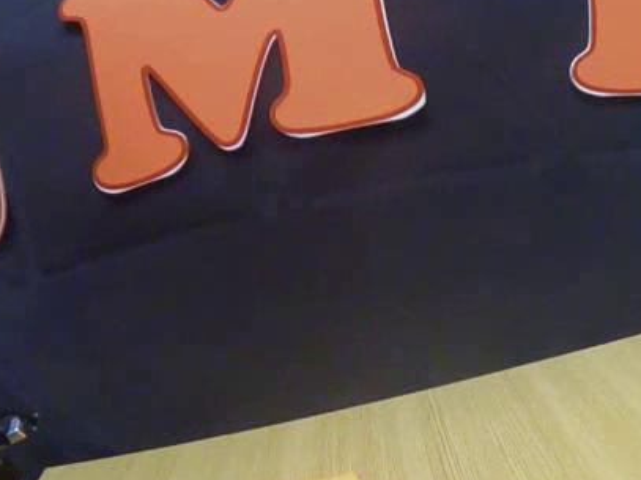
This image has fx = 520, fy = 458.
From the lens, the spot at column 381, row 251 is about 55 centimeters away.
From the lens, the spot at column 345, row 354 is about 59 centimeters away.
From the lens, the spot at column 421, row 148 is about 50 centimeters away.
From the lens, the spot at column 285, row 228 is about 54 centimeters away.
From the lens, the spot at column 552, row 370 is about 56 centimeters away.
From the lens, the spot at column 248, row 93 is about 48 centimeters away.
